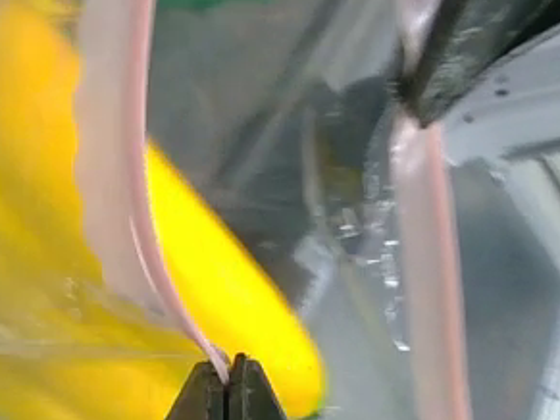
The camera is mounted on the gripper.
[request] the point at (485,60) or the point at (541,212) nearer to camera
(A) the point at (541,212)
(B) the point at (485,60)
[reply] (B)
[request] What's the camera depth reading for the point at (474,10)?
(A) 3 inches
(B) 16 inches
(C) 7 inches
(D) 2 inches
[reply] (C)
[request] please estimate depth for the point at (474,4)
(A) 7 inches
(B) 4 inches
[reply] (A)
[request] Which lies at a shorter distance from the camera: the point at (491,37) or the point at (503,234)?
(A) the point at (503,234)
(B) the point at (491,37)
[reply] (B)
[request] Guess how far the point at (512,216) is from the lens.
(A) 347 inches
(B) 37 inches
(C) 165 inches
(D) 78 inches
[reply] (B)
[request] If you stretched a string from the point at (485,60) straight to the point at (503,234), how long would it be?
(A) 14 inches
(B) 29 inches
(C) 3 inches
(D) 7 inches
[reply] (B)
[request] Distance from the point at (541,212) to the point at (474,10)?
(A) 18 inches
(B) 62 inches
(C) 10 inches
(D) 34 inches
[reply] (D)
